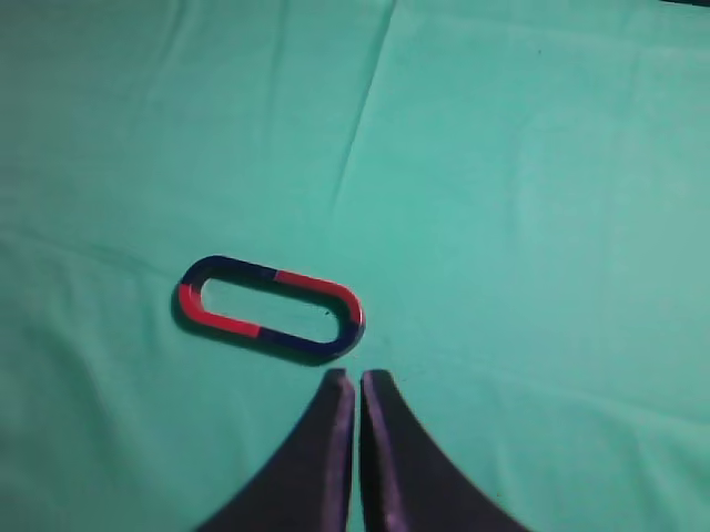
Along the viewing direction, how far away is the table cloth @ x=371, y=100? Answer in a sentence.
The z-distance from the camera to the table cloth @ x=371, y=100 is 519 mm.
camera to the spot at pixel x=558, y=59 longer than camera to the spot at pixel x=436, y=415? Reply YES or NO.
YES
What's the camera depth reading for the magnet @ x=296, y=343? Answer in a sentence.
The distance between the camera and the magnet @ x=296, y=343 comes out to 445 mm.
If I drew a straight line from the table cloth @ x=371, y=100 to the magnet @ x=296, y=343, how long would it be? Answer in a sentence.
Measured point to point, the table cloth @ x=371, y=100 and the magnet @ x=296, y=343 are 239 mm apart.
